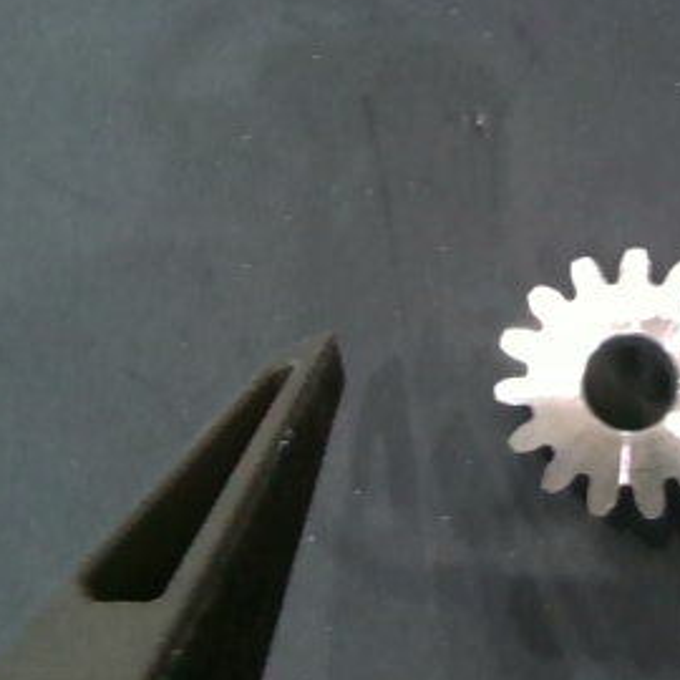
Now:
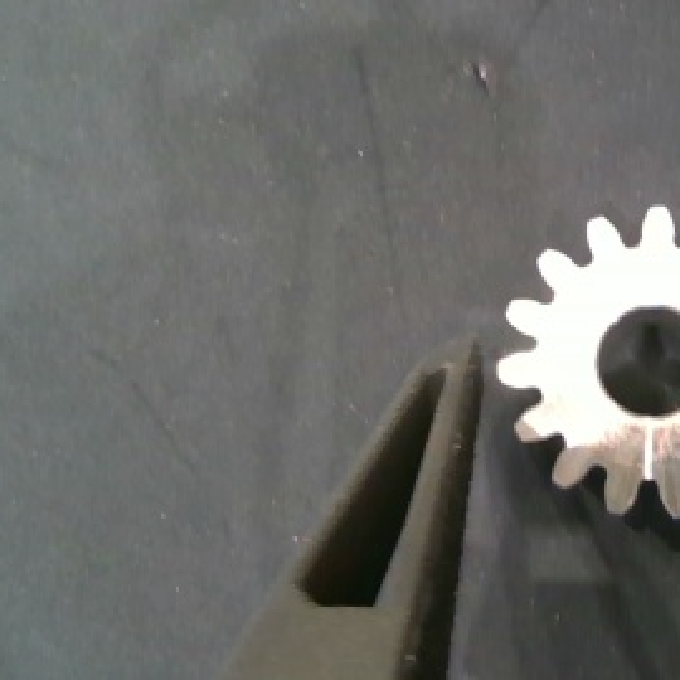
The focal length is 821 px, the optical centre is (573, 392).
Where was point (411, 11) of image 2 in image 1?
[415, 65]
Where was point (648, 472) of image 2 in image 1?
[625, 479]
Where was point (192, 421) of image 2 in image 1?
hidden
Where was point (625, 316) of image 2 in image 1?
[606, 342]
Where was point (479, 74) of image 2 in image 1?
[476, 122]
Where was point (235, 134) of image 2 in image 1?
[256, 175]
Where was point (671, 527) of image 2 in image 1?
[646, 528]
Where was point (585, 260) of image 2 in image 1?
[570, 295]
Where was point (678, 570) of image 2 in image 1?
[655, 566]
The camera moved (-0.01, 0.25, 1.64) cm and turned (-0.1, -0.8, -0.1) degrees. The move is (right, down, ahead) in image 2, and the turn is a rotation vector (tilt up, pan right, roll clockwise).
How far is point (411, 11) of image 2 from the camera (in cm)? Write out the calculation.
Same point in image 1: (415, 65)
Lens distortion: small
Corrected for the turn = (415, 65) rotated by (0.1, 0.8, 0.1) degrees = (427, 64)
Parallax in y = 64 - 11 = 53 px
Pixels from centre = 64 - 392 = -328 px
Depth = (focal length · move down - pixels from centre · move ahead) / parallax = (821 · 0.25 - (-328) · 1.64) / 53 = (205.25 - (-537.92)) / 53 = 743.17 / 53 = 14.0 cm
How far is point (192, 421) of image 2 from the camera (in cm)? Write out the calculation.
Same point in image 1: hidden, so can't triangulate
Estimated depth ≈ 14.1 cm
